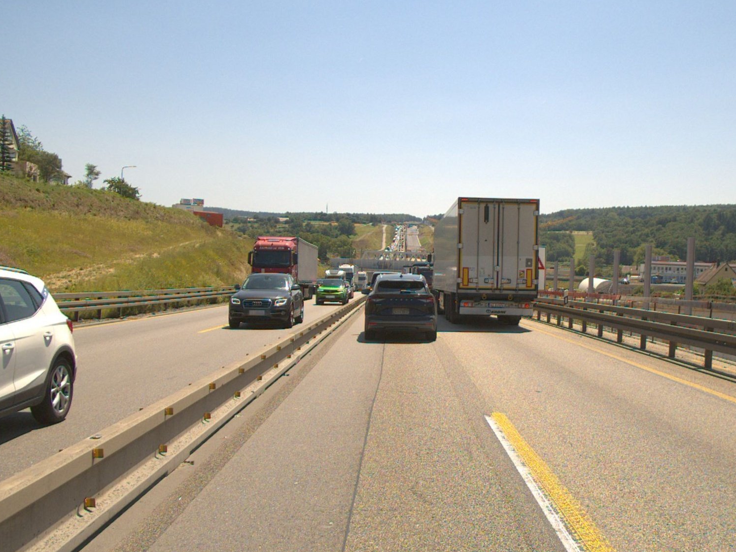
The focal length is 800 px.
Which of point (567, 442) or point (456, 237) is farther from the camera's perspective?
point (456, 237)

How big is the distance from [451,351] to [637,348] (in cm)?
479

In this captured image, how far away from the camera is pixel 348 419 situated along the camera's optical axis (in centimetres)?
860

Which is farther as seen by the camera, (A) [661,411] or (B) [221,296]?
(B) [221,296]

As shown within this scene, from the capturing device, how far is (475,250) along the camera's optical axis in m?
24.7

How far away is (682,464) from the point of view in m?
6.56

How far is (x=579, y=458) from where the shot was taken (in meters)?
6.81

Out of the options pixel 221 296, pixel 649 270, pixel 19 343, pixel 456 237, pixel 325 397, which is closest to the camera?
pixel 19 343

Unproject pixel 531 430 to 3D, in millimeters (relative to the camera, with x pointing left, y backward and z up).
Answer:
(-1680, -8087, -1511)

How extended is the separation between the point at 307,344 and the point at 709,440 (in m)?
9.97

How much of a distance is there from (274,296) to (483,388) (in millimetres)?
14074

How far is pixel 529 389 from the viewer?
36.5 feet

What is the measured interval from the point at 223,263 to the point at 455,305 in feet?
180

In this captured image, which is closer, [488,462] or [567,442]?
[488,462]

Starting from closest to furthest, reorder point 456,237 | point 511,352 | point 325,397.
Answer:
1. point 325,397
2. point 511,352
3. point 456,237

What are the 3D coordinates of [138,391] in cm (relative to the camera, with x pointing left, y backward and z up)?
(299, -1059, -144)

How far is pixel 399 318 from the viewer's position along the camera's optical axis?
740 inches

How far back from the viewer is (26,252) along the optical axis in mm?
49995

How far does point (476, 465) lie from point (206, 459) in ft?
7.32

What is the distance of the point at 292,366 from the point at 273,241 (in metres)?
36.6

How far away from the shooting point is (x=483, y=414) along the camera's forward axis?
8.91m

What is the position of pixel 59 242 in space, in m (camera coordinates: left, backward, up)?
(23.21, -61.49, 2.42)

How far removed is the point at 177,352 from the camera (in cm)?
1595
